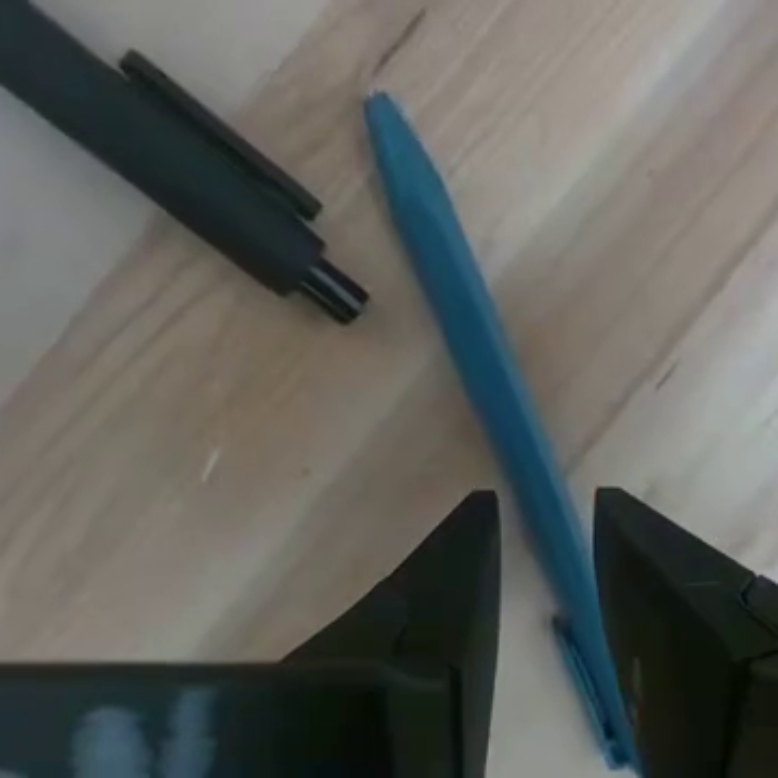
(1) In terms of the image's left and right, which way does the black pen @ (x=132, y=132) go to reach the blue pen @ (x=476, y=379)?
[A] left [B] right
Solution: B
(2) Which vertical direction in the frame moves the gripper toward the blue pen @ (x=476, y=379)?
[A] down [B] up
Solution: B
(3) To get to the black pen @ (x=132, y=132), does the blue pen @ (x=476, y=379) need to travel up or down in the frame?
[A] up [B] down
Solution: A
